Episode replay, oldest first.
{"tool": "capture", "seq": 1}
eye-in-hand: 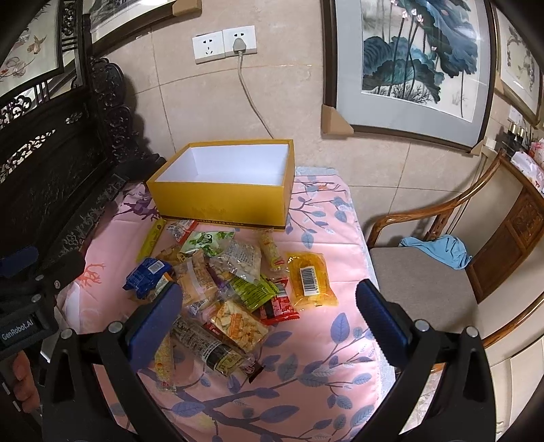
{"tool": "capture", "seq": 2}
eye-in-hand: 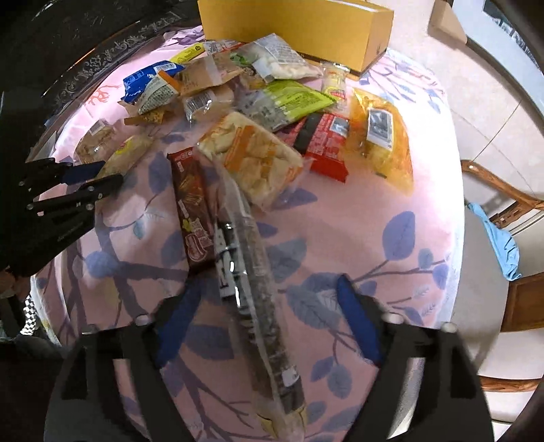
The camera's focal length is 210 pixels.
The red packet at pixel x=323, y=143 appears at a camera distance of 16.0 cm.
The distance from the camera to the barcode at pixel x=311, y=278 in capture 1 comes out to 32.8 cm.
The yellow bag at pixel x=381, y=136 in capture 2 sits 14.6 cm from the camera.
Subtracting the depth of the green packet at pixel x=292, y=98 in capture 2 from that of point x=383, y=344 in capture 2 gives -12.3 cm.
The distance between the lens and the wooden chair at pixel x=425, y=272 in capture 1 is 60.1 cm.
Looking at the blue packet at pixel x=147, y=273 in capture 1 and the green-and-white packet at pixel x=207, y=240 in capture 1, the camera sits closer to the blue packet.
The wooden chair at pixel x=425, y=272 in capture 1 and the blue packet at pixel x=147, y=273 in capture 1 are 85.2 cm apart.
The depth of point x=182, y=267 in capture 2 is 14.9 cm.
